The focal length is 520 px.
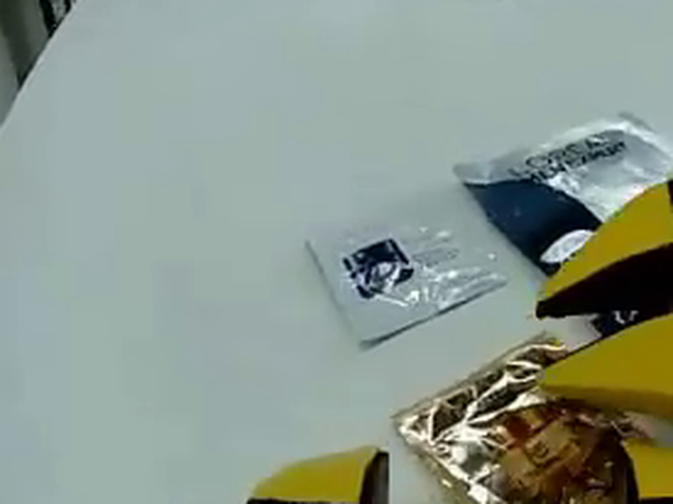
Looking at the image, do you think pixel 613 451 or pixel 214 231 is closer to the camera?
pixel 613 451

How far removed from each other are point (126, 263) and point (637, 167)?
0.20 meters

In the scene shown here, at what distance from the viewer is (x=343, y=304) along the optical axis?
0.533 ft

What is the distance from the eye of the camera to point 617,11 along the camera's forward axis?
0.912ft

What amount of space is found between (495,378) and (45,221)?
8.22 inches

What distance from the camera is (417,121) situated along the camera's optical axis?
22.0 centimetres

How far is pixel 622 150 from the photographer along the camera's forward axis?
0.18m

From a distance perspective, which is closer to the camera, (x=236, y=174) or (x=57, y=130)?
(x=236, y=174)

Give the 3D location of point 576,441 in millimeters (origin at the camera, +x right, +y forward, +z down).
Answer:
(59, 118, 51)

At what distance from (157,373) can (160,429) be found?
0.064ft

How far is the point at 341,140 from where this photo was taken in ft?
0.72

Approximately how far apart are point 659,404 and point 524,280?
73 millimetres

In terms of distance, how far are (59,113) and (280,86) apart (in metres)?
0.15

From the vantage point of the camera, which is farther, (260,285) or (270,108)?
(270,108)

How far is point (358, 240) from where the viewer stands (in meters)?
0.18

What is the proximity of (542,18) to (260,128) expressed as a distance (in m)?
0.19

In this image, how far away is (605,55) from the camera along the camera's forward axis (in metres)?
0.24

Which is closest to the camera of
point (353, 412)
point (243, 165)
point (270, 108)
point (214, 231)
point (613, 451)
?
point (613, 451)

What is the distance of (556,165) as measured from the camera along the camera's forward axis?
183 millimetres

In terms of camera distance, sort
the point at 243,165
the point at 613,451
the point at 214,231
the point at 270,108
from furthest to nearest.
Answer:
the point at 270,108
the point at 243,165
the point at 214,231
the point at 613,451

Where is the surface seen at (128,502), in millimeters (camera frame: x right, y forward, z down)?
(-65, 130, 71)

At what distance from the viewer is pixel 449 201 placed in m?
0.18

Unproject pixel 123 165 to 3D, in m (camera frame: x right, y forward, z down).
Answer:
(-0.107, 0.237, -0.039)
